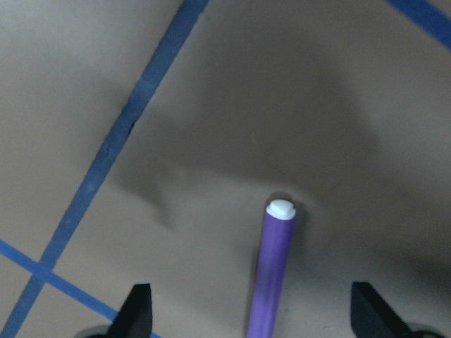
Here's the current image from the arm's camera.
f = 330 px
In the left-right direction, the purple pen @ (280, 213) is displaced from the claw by 0.015 meters right.
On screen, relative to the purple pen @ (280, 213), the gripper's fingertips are lower.
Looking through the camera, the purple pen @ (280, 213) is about 0.169 meters away.
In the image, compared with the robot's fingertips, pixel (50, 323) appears lower.
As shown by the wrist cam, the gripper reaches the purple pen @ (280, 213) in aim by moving up.
